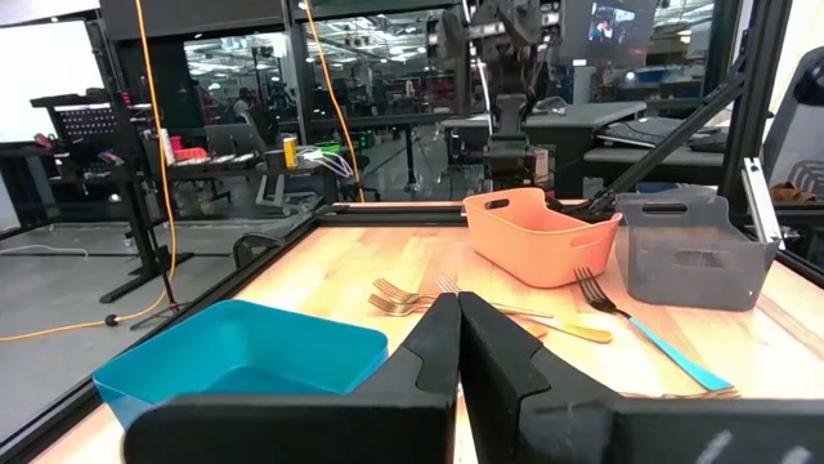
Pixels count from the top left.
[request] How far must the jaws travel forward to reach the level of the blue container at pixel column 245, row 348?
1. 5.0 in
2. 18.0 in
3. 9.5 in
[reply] 3
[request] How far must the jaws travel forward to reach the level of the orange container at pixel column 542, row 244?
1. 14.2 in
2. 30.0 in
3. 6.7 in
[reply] 1
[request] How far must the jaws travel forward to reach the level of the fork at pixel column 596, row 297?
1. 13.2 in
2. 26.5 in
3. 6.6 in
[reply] 1
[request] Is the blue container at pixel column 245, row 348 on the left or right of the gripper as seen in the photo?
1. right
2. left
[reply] 2
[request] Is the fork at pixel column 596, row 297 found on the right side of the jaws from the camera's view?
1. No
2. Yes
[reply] 2
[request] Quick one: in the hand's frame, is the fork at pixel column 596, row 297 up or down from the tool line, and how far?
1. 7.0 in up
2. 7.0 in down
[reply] 2
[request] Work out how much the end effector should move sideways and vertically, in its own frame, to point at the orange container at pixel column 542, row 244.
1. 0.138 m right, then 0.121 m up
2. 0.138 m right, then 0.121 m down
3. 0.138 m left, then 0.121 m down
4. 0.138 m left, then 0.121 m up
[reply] 2
